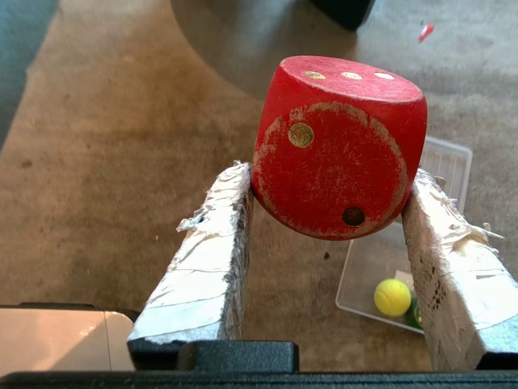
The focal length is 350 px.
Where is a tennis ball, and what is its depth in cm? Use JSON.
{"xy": [393, 296], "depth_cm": 61.9}
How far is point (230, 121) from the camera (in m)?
0.813
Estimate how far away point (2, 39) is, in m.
0.900
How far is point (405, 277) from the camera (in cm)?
68.3
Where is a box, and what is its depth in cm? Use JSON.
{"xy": [366, 270], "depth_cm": 69.1}
